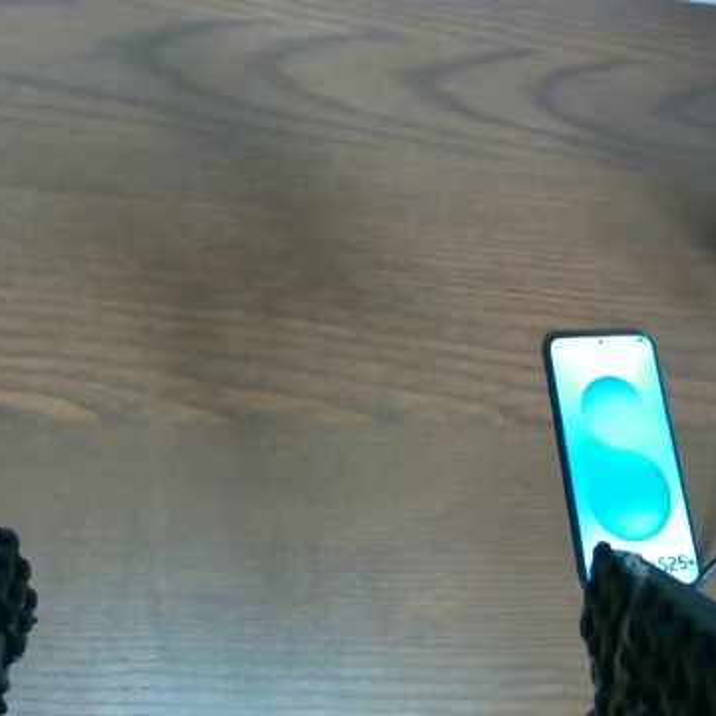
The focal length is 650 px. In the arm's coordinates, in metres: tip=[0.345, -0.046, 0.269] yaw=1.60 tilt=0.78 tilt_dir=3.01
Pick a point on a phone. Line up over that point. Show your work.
Phone: pixel (615, 436)
Going straight down, the gripper lands at: (232, 570)
Gap right in the picture: about 0.232 m
Gap up in the picture: about 0.081 m
Picture right, in the arm's axes = (cos(yaw), sin(yaw)) = (cos(1.60), sin(1.60)) = (-0.029, 1.000)
Picture up, in the arm's axes = (-sin(yaw), cos(yaw)) = (-1.000, -0.029)
Move = gap right * picture right + gap up * picture up = 0.232 * (-0.029, 1.000) + 0.081 * (-1.000, -0.029) = (-0.088, 0.230) m
New position = tip + move = (0.345, -0.046) + (-0.088, 0.230) = (0.257, 0.184) m
Length of the move = sqrt((-0.088)^2 + 0.230^2) = 0.246 m
Lined up before the move (within 0.02 m)? 0.246 >= 0.02, so no
